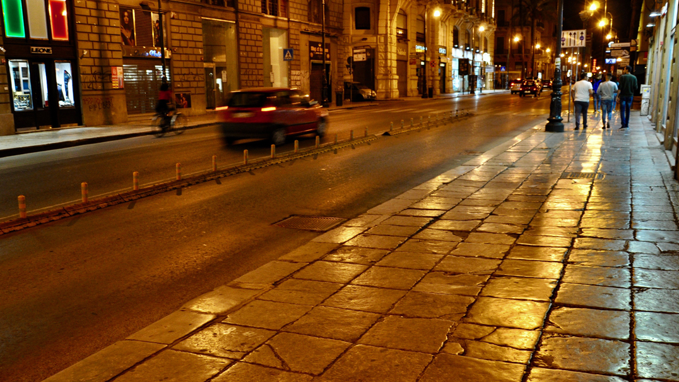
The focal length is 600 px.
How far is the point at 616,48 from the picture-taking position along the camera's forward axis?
29123 millimetres

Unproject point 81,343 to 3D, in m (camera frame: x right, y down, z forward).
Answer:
(-1.97, 1.16, 4.52)

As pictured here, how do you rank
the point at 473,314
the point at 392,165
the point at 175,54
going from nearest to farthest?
the point at 473,314
the point at 392,165
the point at 175,54

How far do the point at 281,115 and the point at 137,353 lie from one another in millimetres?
13343

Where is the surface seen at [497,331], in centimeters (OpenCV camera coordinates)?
(114, 101, 434)

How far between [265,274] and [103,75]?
23180 mm

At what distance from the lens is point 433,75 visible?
220 ft

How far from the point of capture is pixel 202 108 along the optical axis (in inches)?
1270

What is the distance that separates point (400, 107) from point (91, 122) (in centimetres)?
2142

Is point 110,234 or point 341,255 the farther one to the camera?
point 110,234

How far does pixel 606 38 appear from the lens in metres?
64.1

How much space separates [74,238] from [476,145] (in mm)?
12528

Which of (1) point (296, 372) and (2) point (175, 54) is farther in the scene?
(2) point (175, 54)

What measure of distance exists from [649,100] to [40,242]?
2560 centimetres

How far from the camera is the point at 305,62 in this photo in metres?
42.7

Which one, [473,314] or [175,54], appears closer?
[473,314]

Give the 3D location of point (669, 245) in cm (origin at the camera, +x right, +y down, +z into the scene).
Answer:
(360, 59, 658)

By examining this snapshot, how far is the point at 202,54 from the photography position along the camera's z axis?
31992 mm

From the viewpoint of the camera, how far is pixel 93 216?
28.8 ft

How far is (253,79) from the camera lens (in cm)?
3638

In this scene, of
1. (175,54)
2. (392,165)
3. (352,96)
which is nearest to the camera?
(392,165)

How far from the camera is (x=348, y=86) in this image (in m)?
50.2

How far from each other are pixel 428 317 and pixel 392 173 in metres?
8.05
